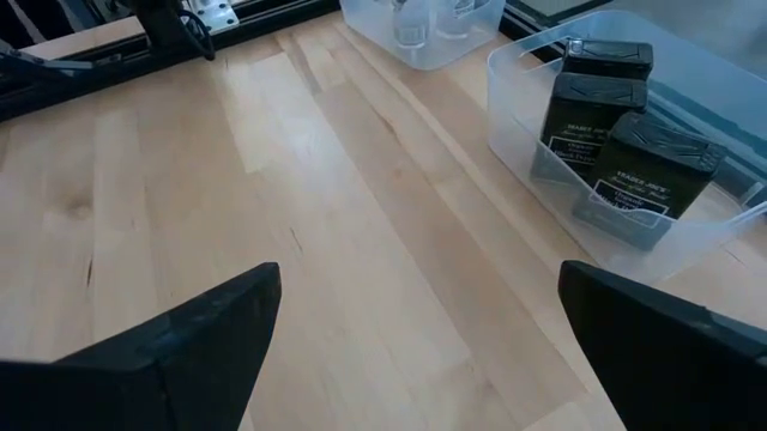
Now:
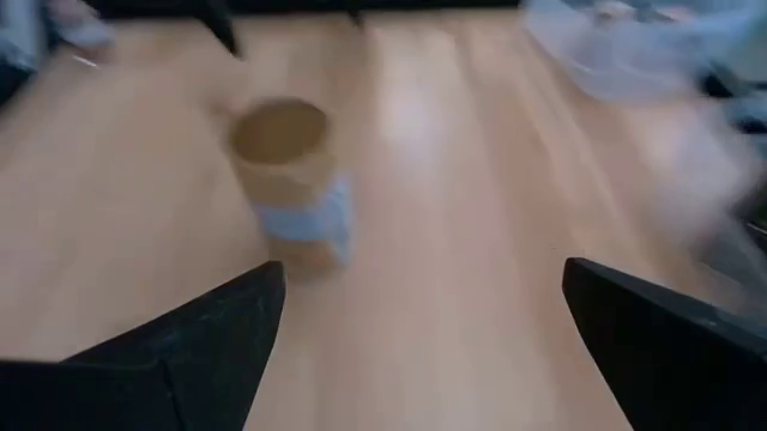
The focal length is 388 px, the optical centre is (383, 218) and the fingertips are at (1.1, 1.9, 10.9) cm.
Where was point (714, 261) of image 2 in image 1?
[541, 173]
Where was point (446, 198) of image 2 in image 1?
[322, 205]
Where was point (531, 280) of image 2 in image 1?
[420, 252]
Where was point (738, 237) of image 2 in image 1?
[551, 151]
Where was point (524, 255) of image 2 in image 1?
[408, 233]
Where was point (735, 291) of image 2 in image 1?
[566, 192]
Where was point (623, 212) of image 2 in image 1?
[478, 166]
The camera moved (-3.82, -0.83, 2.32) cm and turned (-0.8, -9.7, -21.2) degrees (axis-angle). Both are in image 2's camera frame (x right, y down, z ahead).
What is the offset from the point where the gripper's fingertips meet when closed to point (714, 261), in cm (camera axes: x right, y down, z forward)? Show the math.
In image 1: (541, 173)
Lens distortion: small
Without the rotation = (541, 173) rotated by (0.8, 9.7, 21.2) degrees = (630, 242)
Disparity in x = 630 - 714 = -84 px
Pixels from centre = 630 - 383 = 247 px
Depth = (focal length · move right - pixels from centre · move ahead) / disparity = (388 · (-3.82) - 247 · 2.32) / (-84) = (-1482.16 - 573.04) / (-84) = -2055.2 / (-84) = 24.5 cm
Right of the camera ≈ 21.2 cm
Down from the camera ≈ 2.8 cm
From the fingertips = (right, down, depth) - fingertips = (21.2, 2.8, 24.5) - (1.1, 1.9, 10.9) = (20.1, 0.9, 13.6) cm
Between the fingers? no
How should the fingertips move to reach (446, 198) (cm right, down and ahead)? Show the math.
In image 1: (322, 205)
Lens distortion: small
Without the rotation = (322, 205) rotated by (0.8, 9.7, 21.2) degrees = (396, 191)
Disparity in x = 396 - 446 = -50 px
Pixels from centre = 396 - 383 = 13 px
Depth = (focal length · move right - pixels from centre · move ahead) / disparity = (388 · (-3.82) - 13 · 2.32) / (-50) = (-1482.16 - 30.16) / (-50) = -1512.32 / (-50) = 30.2 cm
Right of the camera = (x - centre x) · depth / focal length = (446 - 383) · 30.2 / 388 = 4.9 cm
Down from the camera = (y - centre y) · depth / focal length = (198 - 218) · 30.2 / 388 = -1.6 cm
From the fingertips = (right, down, depth) - fingertips = (4.9, -1.6, 30.2) - (1.1, 1.9, 10.9) = (3.8, -3.5, 19.3) cm
Between the fingers? no
